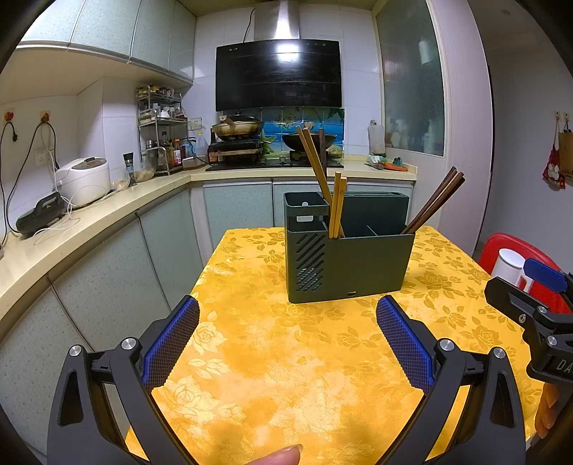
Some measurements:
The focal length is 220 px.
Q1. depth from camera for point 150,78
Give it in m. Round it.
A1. 0.89

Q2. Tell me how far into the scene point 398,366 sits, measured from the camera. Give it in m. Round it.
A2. 0.22

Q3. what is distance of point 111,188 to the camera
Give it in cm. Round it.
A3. 83

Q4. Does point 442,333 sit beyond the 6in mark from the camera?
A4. Yep.

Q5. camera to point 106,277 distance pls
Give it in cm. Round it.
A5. 50

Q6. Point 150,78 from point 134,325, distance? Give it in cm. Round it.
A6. 135

